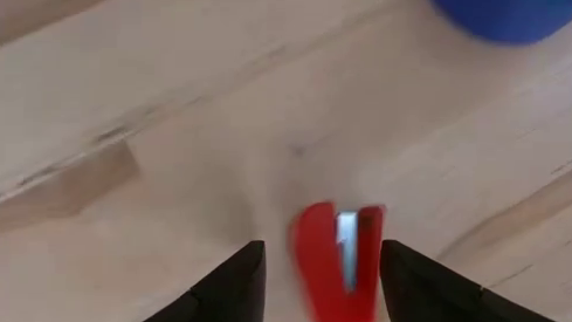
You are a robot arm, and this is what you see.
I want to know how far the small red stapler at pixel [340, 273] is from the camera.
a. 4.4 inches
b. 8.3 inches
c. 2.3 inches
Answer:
a
